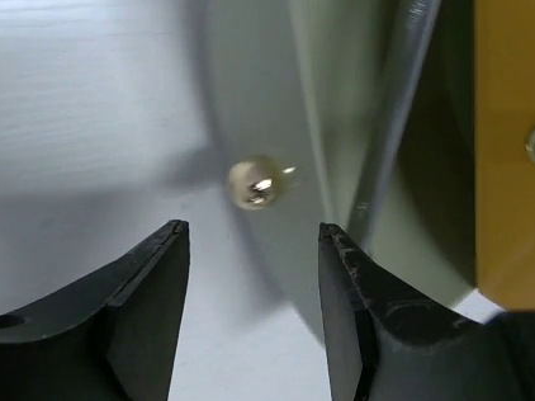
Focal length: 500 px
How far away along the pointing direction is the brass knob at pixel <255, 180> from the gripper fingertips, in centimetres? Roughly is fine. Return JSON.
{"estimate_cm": 4}

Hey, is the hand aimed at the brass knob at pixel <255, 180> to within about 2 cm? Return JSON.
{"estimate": false}

